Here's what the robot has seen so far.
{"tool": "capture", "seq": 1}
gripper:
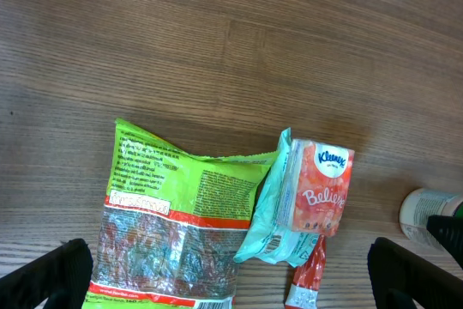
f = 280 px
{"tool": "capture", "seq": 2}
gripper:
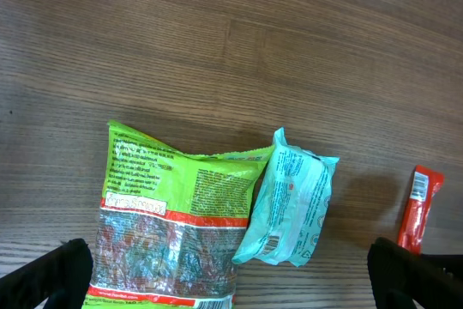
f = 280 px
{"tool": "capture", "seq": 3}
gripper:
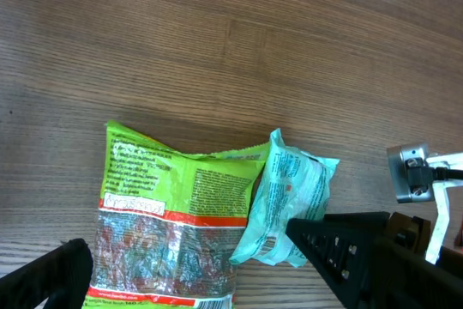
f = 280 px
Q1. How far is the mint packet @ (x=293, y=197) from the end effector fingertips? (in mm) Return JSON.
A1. {"estimate_mm": 166}

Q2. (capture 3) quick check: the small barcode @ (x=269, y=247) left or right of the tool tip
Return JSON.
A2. {"estimate": "right"}

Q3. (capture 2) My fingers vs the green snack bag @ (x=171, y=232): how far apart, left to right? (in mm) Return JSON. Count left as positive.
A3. {"left_mm": 50}

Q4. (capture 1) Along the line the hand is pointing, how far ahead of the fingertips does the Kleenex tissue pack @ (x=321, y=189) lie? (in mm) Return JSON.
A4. {"estimate_mm": 113}

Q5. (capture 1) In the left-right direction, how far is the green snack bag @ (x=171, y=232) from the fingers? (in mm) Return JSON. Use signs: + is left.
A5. {"left_mm": 49}

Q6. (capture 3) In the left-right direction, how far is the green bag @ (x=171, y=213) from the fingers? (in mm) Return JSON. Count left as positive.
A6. {"left_mm": 50}

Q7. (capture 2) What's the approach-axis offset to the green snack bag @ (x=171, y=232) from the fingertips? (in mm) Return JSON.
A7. {"estimate_mm": 109}

